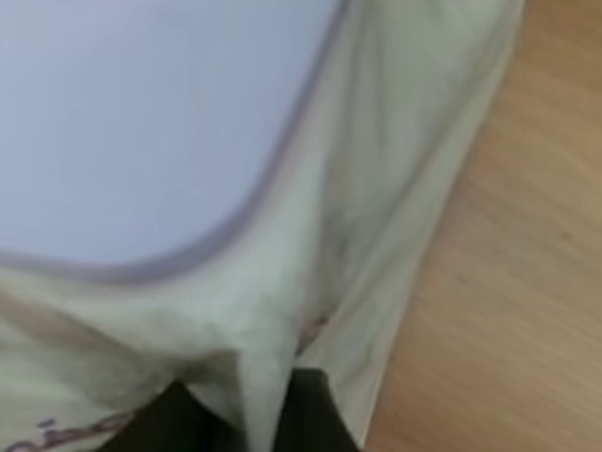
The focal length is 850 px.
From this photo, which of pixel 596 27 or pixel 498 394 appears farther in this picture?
pixel 596 27

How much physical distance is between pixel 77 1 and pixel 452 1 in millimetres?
66

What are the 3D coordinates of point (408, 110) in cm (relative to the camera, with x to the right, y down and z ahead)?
(1.8, -1.9, 13.9)

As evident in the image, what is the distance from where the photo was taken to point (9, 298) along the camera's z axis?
102 millimetres

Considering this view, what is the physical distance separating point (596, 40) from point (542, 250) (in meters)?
0.064

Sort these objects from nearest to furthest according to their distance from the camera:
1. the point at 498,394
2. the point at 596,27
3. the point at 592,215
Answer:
the point at 498,394 < the point at 592,215 < the point at 596,27

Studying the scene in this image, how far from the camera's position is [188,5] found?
10.9cm

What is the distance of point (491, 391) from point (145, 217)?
10.1 centimetres

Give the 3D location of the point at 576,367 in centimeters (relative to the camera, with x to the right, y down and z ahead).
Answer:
(5.7, 2.9, 17.2)

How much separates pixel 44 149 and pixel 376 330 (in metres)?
0.088

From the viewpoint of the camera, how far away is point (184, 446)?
0.098 metres

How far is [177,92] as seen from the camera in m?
0.101

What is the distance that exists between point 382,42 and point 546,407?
0.266 ft

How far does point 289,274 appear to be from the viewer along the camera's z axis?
4.07 inches

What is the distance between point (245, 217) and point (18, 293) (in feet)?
0.093

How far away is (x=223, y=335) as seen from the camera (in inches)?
3.86

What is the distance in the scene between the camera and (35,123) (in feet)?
0.327

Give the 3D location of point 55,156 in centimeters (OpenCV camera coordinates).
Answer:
(-2.7, -0.8, 9.7)

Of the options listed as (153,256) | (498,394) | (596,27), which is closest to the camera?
(153,256)

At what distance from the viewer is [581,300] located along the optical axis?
179mm

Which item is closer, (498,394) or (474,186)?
(498,394)

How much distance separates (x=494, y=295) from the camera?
0.178m

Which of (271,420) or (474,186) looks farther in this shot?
(474,186)
